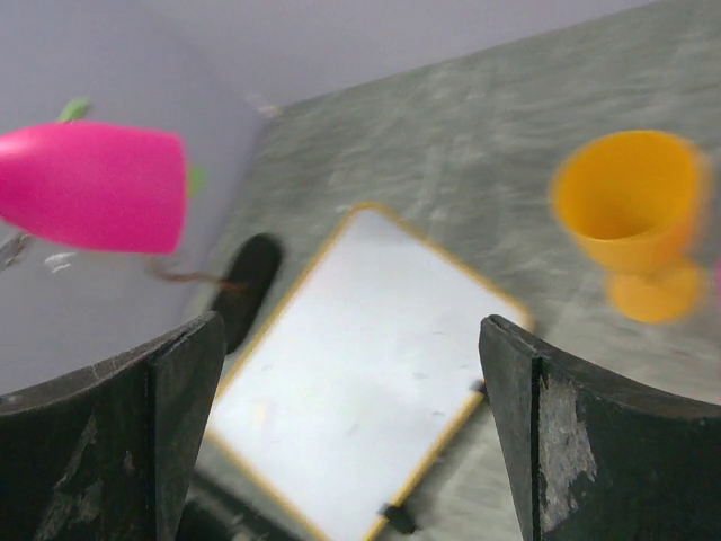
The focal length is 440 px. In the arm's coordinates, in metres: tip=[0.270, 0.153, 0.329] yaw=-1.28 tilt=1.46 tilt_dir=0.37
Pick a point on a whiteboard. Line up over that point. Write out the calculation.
Whiteboard: pixel (339, 406)
Where the gripper would land: (589, 448)
Offset right in the image ≈ -0.205 m
Offset up in the image ≈ 0.049 m
Image right, in the arm's axes = (cos(yaw), sin(yaw)) = (cos(-1.28), sin(-1.28)) = (0.287, -0.958)
Image up, in the arm's axes = (-sin(yaw), cos(yaw)) = (0.958, 0.287)
Move = offset right · image right + offset up · image up = -0.205 · (0.287, -0.958) + 0.049 · (0.958, 0.287) = (-0.012, 0.210) m
New position = tip + move = (0.270, 0.153) + (-0.012, 0.210) = (0.258, 0.363) m
Distance to move = √((-0.012)² + 0.210²) = 0.210 m
Lined up before the move (within 0.02 m)? 0.210 ≥ 0.02, so no
